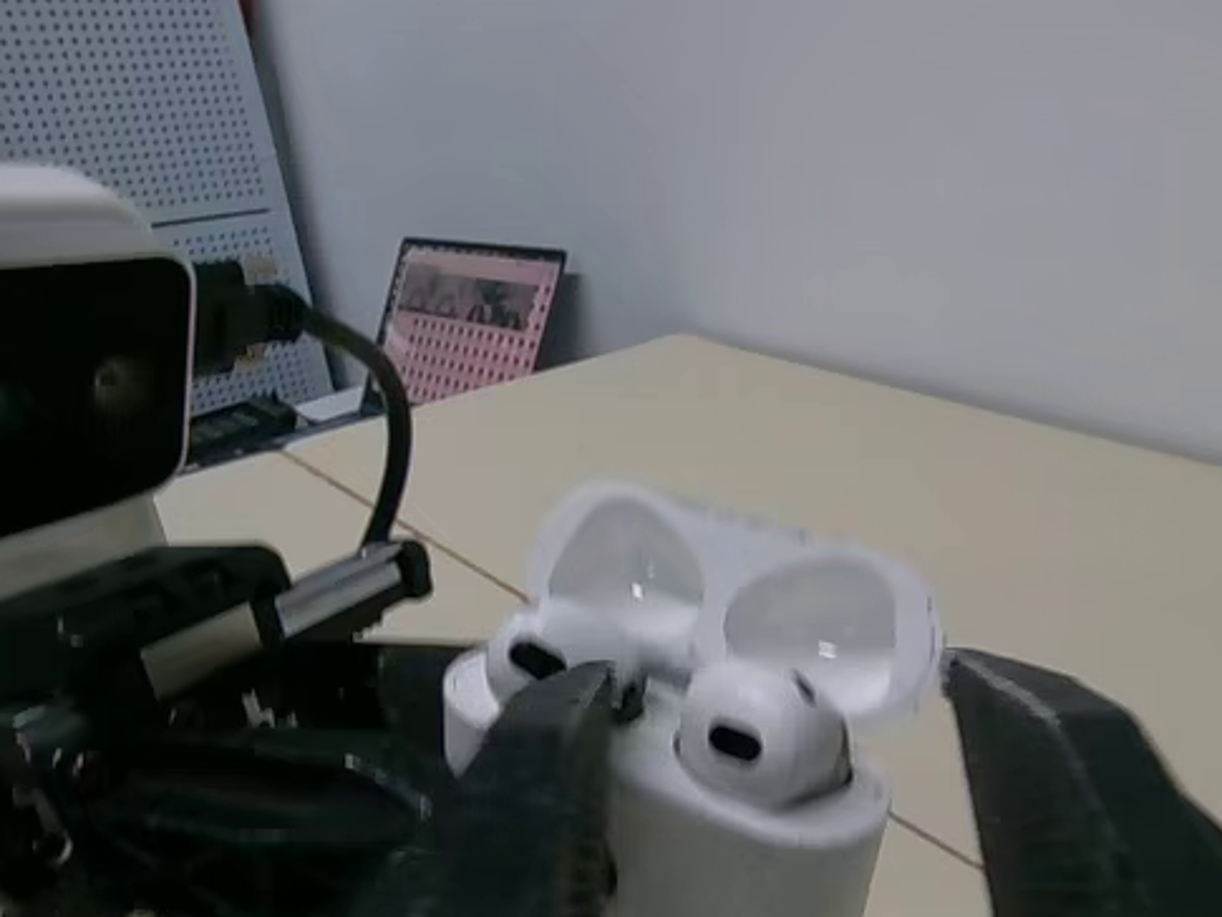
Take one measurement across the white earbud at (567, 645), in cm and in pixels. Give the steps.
Actual span ≈ 1.8 cm
Edges: (487, 655), (632, 638)
Span in the image = √((632 - 487)² + (655 - 638)²) = 146 px
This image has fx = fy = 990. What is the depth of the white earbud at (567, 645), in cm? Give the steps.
Distance = focal length × actual span / span in the image = 990 × 1.8 / 146 = 12.2 cm
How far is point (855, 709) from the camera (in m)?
0.107
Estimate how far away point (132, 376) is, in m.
0.142
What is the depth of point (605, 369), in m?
0.796
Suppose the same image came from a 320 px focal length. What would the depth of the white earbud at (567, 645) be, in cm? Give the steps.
Distance = focal length × actual span / span in the image = 320 × 1.8 / 146 = 3.9 cm
